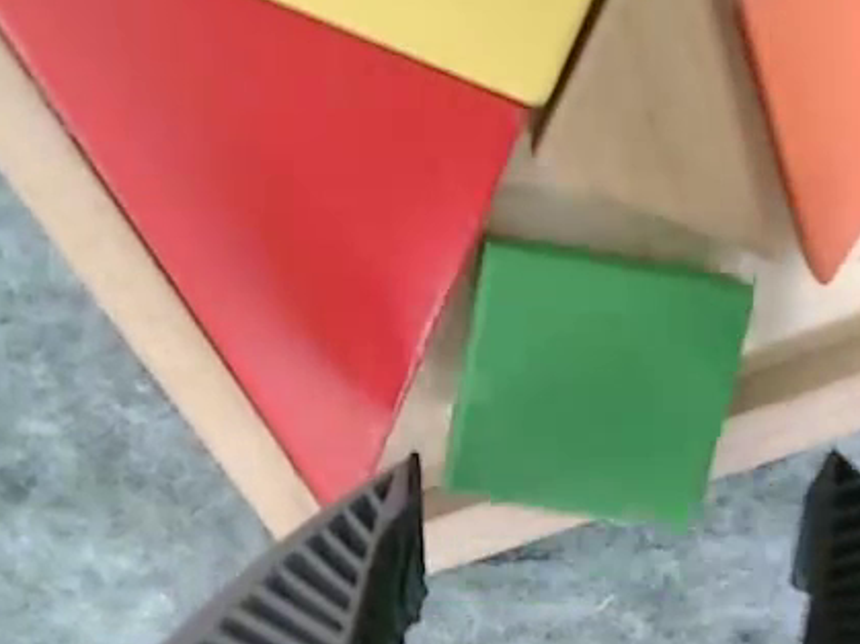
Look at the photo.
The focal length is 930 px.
Query: Can you tell me if the red triangle is right or left of the green square in this shot?
Result: Left
Query: Looking at the gripper camera image, is the green square narrower than 50 mm? Reply YES or NO.
Result: YES
Query: The green square remains still. In the picture, must the red triangle travel down or up to get to it?
Result: Down
